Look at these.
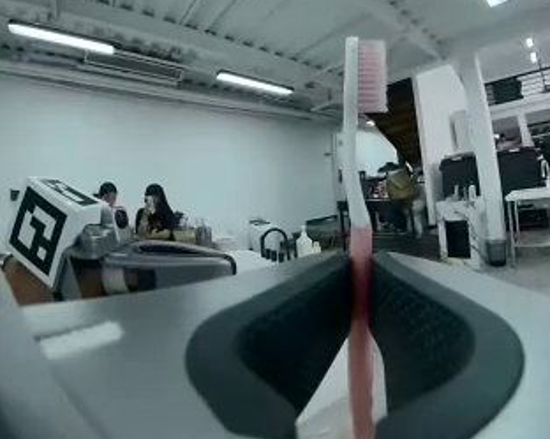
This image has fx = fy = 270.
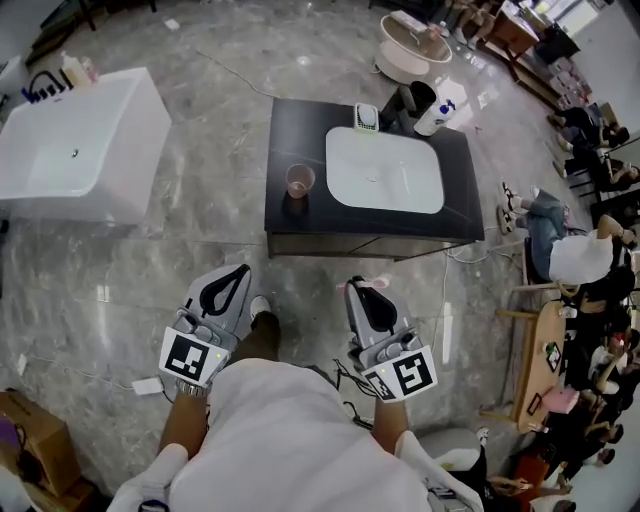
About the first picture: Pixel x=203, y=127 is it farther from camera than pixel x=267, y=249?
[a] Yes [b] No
[a] Yes
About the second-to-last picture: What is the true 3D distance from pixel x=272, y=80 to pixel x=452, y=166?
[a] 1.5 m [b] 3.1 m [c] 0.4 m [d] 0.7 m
[b] 3.1 m
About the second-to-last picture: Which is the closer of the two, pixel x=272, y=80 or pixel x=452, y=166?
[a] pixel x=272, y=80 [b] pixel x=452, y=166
[b] pixel x=452, y=166
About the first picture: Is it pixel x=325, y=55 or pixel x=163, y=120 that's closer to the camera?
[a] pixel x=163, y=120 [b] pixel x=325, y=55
[b] pixel x=325, y=55
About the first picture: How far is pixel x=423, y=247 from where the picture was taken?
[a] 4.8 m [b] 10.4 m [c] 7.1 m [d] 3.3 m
[d] 3.3 m
